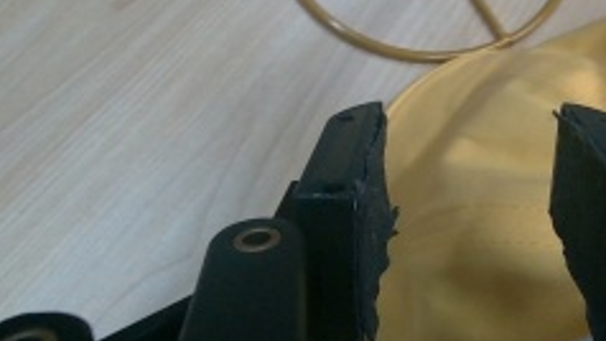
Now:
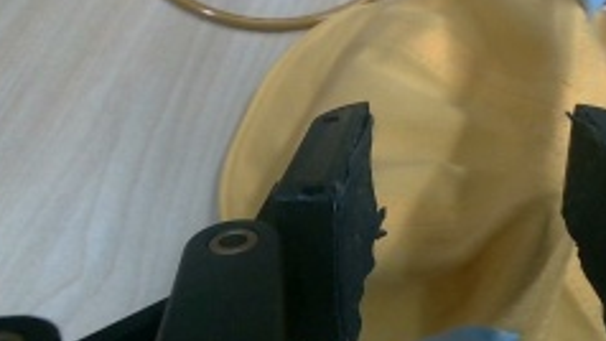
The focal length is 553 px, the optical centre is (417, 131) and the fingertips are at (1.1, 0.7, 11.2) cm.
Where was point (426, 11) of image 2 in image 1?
[573, 55]
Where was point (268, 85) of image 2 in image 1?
[398, 107]
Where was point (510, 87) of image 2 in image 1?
out of view
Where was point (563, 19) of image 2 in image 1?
out of view
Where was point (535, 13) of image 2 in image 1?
out of view
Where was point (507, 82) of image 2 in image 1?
out of view
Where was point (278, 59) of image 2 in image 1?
[409, 86]
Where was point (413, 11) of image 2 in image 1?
[559, 54]
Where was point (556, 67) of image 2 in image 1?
out of view
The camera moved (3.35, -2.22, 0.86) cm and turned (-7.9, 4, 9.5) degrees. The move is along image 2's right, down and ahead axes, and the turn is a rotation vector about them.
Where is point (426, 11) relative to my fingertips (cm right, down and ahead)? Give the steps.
Same point in image 1: (573, 55)
Lens distortion: small
Without the rotation = (573, 55) rotated by (7.9, -4, -9.5) degrees = (515, -45)
Disparity in x = 515 − 426 = 89 px
Pixels from centre = 515 − 417 = 98 px
Depth = (focal length × move right − pixels from centre × move ahead) ÷ disparity = (553 × 3.35 − 98 × 0.86) ÷ 89 = (1852.55 − 84.28) ÷ 89 = 1768.27 ÷ 89 = 19.9 cm
Right of the camera = (x − centre x) × depth ÷ focal length = (426 − 417) × 19.9 ÷ 553 = 0.3 cm
Down from the camera = (y − centre y) × depth ÷ focal length = (11 − 131) × 19.9 ÷ 553 = -4.3 cm
From the fingertips = (right, down, depth) − fingertips = (0.3, -4.3, 19.9) − (1.1, 0.7, 11.2) = (-0.8, -5.0, 8.7) cm
Between the fingers? no
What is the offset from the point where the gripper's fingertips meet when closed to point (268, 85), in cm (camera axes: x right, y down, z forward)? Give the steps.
Same point in image 1: (398, 107)
Lens distortion: small
Without the rotation = (398, 107) rotated by (7.9, -4, -9.5) degrees = (349, 36)
Disparity in x = 349 − 268 = 81 px
Pixels from centre = 349 − 417 = -68 px
Depth = (focal length × move right − pixels from centre × move ahead) ÷ disparity = (553 × 3.35 − (-68) × 0.86) ÷ 81 = (1852.55 − (-58.48)) ÷ 81 = 1911.03 ÷ 81 = 23.6 cm
Right of the camera = (x − centre x) × depth ÷ focal length = (268 − 417) × 23.6 ÷ 553 = -6.4 cm
Down from the camera = (y − centre y) × depth ÷ focal length = (85 − 131) × 23.6 ÷ 553 = -2.0 cm
From the fingertips = (right, down, depth) − fingertips = (-6.4, -2.0, 23.6) − (1.1, 0.7, 11.2) = (-7.5, -2.7, 12.4) cm
Between the fingers? no
